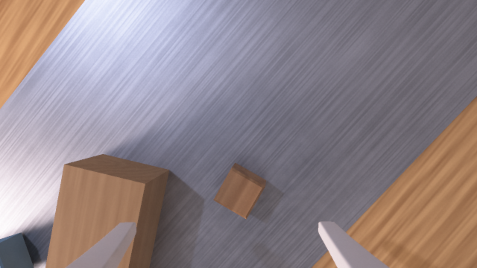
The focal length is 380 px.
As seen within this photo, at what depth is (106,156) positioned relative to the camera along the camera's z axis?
248mm

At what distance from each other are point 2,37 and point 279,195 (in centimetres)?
21.2

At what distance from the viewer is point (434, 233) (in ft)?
0.784

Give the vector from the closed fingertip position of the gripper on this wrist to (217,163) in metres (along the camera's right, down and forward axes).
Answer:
(-0.009, -0.020, 0.087)

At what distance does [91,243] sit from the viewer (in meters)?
0.209

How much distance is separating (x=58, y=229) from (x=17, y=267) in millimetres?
69

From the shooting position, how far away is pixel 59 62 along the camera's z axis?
0.830 ft

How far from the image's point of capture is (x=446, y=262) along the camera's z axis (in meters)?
0.239

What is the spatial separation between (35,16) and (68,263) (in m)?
0.161

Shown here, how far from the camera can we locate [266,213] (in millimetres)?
247

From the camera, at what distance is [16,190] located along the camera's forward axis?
0.262 m

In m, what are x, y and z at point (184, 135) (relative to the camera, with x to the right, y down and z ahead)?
(-0.035, 0.001, 0.249)

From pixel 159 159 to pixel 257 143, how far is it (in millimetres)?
65

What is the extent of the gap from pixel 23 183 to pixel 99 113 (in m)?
0.073

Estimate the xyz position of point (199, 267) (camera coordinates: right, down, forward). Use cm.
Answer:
(-2.6, 8.9, 25.4)

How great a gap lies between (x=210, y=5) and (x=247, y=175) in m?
0.109

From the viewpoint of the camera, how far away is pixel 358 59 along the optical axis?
0.771ft

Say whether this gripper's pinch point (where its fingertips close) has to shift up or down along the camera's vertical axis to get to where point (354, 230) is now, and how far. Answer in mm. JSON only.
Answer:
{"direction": "down", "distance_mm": 22}

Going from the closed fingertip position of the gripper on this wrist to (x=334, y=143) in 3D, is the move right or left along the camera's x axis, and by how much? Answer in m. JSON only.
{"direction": "right", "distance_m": 0.064}

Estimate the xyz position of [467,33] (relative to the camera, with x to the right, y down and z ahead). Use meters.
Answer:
(0.136, -0.060, 0.228)

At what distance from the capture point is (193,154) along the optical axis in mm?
249

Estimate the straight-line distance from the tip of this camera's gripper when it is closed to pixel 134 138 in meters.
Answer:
0.117
